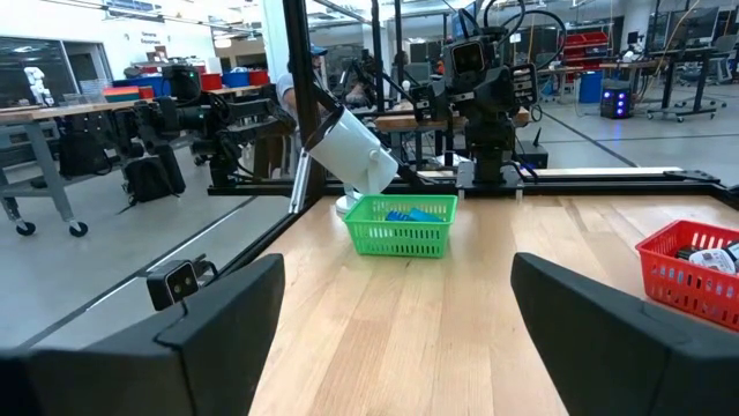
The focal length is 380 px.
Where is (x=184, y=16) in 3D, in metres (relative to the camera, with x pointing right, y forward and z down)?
(-2.286, 4.615, -2.338)

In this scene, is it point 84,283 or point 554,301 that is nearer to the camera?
point 554,301

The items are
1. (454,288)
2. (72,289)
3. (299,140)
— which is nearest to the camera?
(454,288)

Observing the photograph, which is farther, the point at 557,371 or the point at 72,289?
the point at 72,289

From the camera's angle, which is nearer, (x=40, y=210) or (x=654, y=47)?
(x=40, y=210)

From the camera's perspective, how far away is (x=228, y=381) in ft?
0.24

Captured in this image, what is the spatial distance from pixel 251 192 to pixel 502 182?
0.55m

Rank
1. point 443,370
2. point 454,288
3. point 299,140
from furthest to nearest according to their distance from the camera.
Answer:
point 299,140 → point 454,288 → point 443,370

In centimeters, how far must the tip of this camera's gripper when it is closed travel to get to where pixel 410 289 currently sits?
34.4

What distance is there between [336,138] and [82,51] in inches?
197.68

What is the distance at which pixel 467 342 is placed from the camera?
0.35m

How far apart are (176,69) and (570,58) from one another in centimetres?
508.0

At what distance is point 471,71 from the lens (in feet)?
1.88

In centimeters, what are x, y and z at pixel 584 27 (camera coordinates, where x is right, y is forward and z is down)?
(261.8, 448.1, -214.7)

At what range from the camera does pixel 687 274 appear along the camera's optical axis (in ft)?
1.16

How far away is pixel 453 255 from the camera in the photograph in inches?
20.03

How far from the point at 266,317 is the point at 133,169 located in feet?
12.70

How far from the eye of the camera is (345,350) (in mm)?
352

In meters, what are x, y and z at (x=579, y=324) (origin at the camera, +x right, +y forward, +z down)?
(0.044, 0.078, 0.025)

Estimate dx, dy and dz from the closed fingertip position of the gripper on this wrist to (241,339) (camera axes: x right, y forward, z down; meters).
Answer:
(-0.037, -0.030, 0.010)

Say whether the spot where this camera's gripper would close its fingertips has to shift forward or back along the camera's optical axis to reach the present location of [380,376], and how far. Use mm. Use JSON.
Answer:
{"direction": "forward", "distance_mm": 210}

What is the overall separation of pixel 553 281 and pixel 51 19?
5.68m

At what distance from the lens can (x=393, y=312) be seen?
0.40 m

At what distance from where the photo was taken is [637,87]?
475.9 centimetres

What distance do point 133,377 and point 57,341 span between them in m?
2.25

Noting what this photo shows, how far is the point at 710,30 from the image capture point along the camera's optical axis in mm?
4245

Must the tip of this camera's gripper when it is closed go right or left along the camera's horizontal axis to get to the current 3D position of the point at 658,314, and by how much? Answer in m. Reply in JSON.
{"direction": "right", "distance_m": 0.042}
